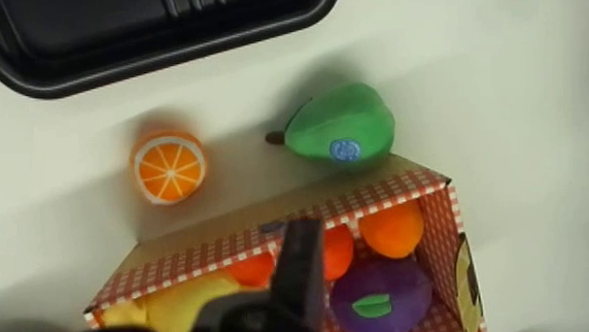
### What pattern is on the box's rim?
Red and white checks

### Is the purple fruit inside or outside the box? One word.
Inside

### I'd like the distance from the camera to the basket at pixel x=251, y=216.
23.2 inches

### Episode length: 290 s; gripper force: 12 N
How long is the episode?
The episode is 290 s long.

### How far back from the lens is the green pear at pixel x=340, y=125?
21.3 inches

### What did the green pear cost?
Can't tell from the photo.

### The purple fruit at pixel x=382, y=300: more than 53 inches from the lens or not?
no

